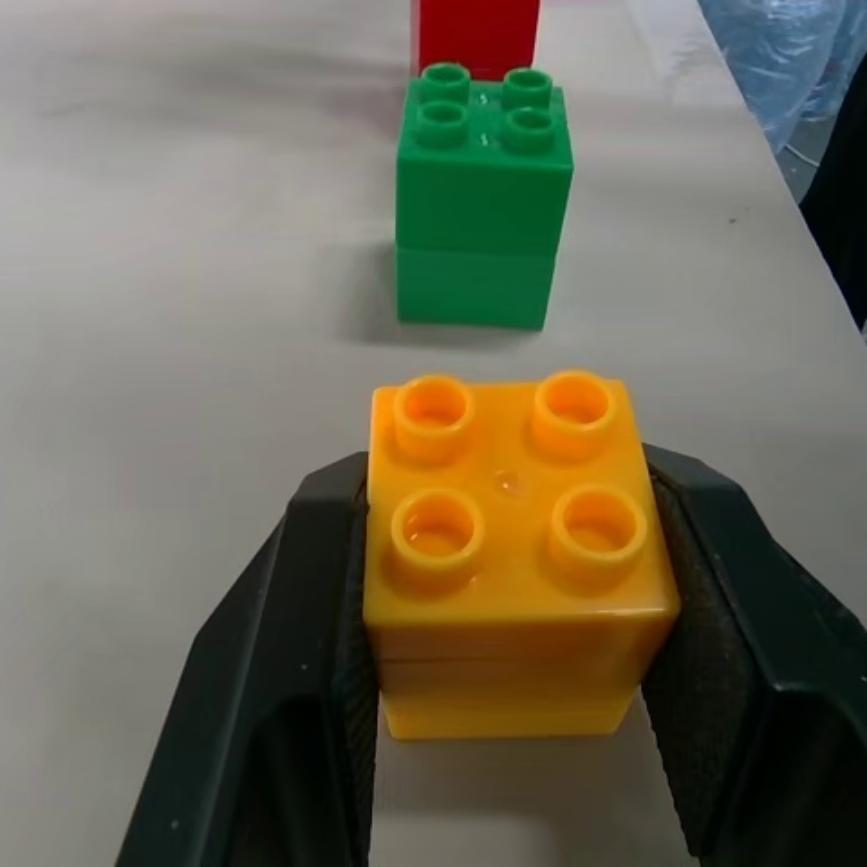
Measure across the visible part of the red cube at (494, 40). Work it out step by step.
True size ~ 3.0 cm
Edge pixels: (418, 40), (535, 40)
Size in the image = 535 - 418 = 117 px
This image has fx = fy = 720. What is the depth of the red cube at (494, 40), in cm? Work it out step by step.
Depth = focal length * true size / size in the image = 720 * 3.0 / 117 = 18.5 cm
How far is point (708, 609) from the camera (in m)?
0.066
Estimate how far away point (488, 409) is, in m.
0.087
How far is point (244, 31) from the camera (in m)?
0.240
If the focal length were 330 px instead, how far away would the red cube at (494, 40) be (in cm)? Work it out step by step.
Depth = focal length * true size / size in the image = 330 * 3.0 / 117 = 8.5 cm
